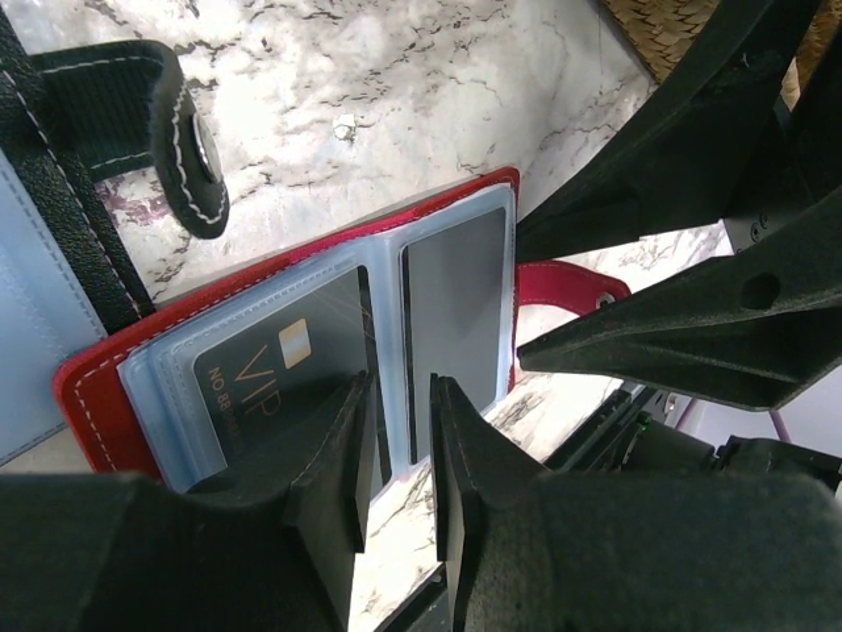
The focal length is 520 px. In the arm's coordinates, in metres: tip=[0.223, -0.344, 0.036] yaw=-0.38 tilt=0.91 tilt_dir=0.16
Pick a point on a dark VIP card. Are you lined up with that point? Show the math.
Dark VIP card: pixel (265, 378)
Where the gripper would land if lowered vertically: (373, 372)
Gap right in the picture ≈ -0.036 m
Gap up in the picture ≈ 0.016 m
Picture right, in the arm's axes = (cos(yaw), sin(yaw)) = (cos(-0.38), sin(-0.38)) = (0.929, -0.371)
Picture up, in the arm's axes = (-sin(yaw), cos(yaw)) = (0.371, 0.929)
Move = gap right · picture right + gap up · picture up = -0.036 · (0.929, -0.371) + 0.016 · (0.371, 0.929) = (-0.028, 0.028) m
Target = tip + move = (0.223, -0.344) + (-0.028, 0.028) = (0.195, -0.316) m
Distance to move = √((-0.028)² + 0.028²) = 0.040 m
Lined up (within 0.02 m)? 0.040 ≥ 0.02, so no
